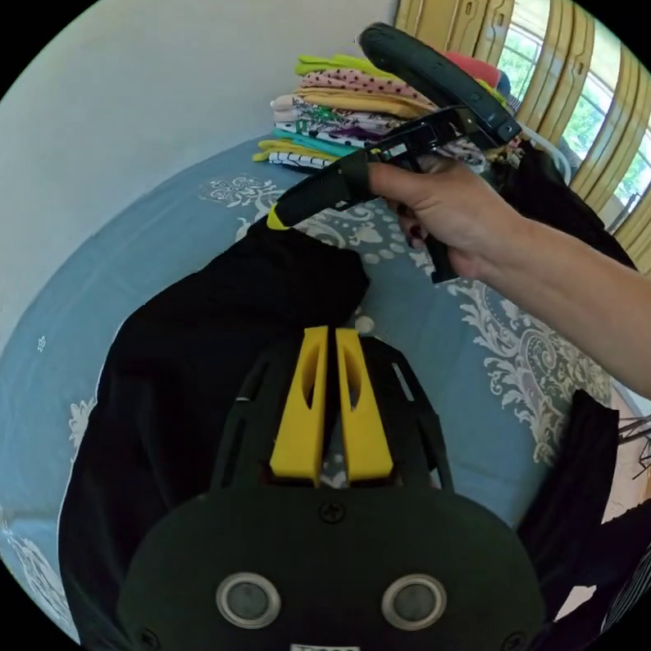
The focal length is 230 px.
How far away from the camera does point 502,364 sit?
21.3 cm

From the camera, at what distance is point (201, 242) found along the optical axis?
269 mm

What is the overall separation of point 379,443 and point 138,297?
11.52 inches

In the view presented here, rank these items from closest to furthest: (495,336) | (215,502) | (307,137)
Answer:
(215,502) < (495,336) < (307,137)

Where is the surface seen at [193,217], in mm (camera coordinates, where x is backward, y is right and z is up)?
(-297, -200, 164)

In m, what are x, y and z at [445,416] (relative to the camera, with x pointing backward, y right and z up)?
(-0.183, 0.109, -0.082)

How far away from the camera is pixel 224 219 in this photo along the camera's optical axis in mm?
296

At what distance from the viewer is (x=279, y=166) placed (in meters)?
0.391

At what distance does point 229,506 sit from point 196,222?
0.355m

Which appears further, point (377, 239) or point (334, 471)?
point (377, 239)

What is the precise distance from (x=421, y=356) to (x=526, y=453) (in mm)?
165

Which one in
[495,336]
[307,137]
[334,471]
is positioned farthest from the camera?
[307,137]

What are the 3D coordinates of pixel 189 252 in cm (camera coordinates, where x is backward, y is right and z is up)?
(-25.9, -17.3, 9.5)

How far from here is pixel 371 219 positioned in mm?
317

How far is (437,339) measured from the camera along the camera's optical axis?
0.729 ft

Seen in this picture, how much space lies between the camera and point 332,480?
5.99 inches

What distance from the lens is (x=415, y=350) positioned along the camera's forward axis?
0.214m

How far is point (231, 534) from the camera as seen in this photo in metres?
0.039

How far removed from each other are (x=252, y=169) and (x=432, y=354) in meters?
0.450

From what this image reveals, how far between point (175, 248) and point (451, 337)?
0.353 metres

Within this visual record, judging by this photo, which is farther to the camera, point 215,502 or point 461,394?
point 461,394

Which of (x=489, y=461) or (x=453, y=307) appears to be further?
(x=453, y=307)
